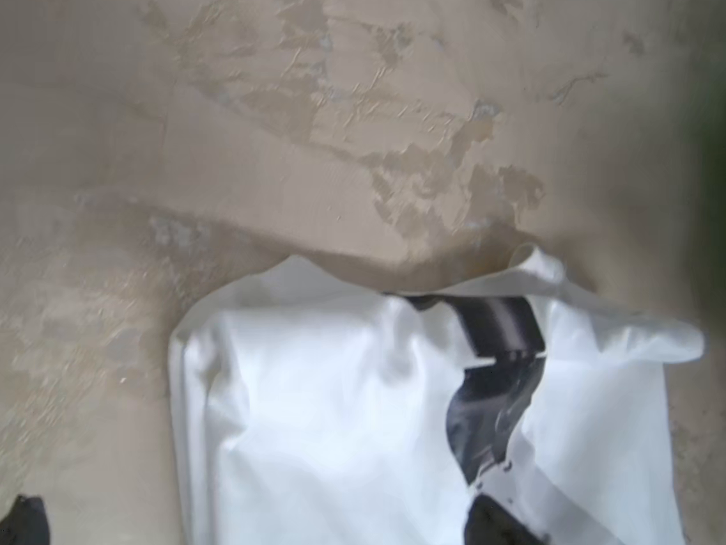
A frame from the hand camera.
Operator: Depth check: is the spot at (500, 447) in front of the spot at (378, 442) from the camera's point of view?
Robot: No
Operator: Find the distance between the spot at (160, 466) and the camera. [centimetres] Just the number.
Robot: 17.2
Operator: The spot at (170, 303) and the spot at (702, 541): which is further from the camera?
Robot: spot at (702, 541)
Operator: What depth does the camera see the spot at (75, 493) at? [centimetres] Just the number.
Robot: 15.3
Operator: Camera distance of the spot at (383, 226)? [centimetres] Just the number.
Robot: 24.5
Operator: I need the actual distance from the spot at (75, 493) to the spot at (378, 442), not the on-screen one. [centimetres] Just the number.
Robot: 13.4
Operator: What is the true 3D distance from the spot at (702, 541) to the spot at (500, 447)? [centimetres] Just the number.
Robot: 21.2
